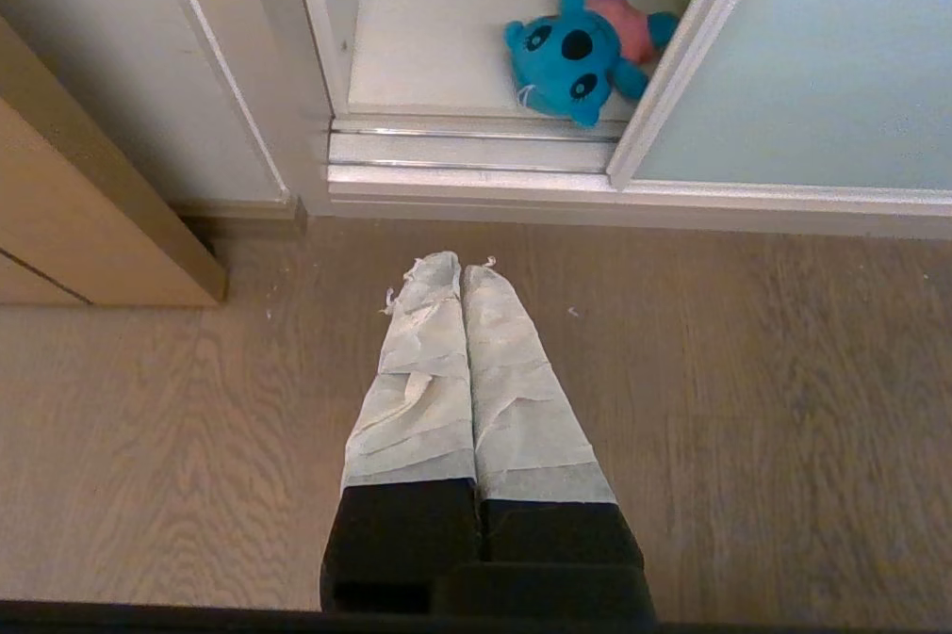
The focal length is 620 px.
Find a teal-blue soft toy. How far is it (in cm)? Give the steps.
Position in the image: (582, 48)
Edges: (519, 101), (640, 11)
Size in pixels = √((640 - 519)² + (101 - 11)²) = 151 px
Actual size ≈ 17.0 cm
Depth = focal length · actual size / size in pixels = 620 · 17.0 / 151 = 69.8 cm
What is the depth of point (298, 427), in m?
0.702
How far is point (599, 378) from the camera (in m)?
0.705
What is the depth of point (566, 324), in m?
0.728
